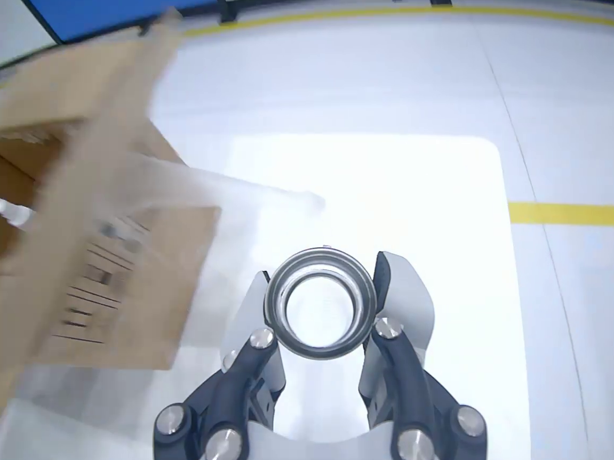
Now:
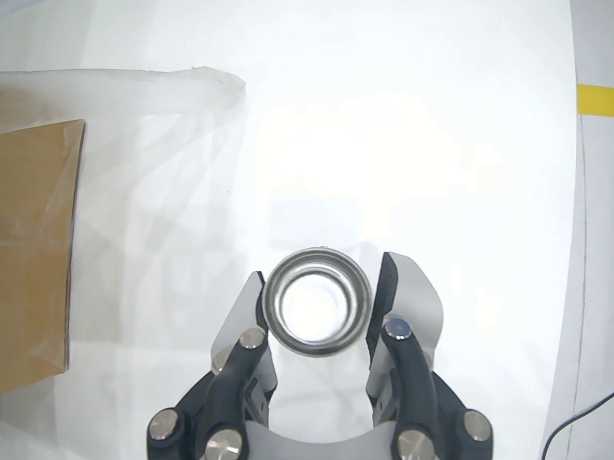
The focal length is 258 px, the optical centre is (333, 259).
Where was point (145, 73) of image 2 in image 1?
[267, 184]
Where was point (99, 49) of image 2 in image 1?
[238, 168]
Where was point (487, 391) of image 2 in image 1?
[482, 376]
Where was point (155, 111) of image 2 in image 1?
[272, 204]
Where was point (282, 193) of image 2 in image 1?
[346, 251]
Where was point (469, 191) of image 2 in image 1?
[453, 253]
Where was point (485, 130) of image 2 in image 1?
[458, 222]
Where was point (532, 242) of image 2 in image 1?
[494, 280]
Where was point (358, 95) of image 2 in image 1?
[389, 203]
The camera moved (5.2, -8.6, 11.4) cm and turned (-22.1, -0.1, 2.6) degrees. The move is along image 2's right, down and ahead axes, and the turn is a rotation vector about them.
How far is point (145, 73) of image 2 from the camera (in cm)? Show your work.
In image 1: (267, 184)
Lens distortion: too large to triangulate
Estimated depth ≈ 20.5 cm
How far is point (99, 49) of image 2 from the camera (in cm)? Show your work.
In image 1: (238, 168)
Lens distortion: too large to triangulate
Estimated depth ≈ 20.9 cm
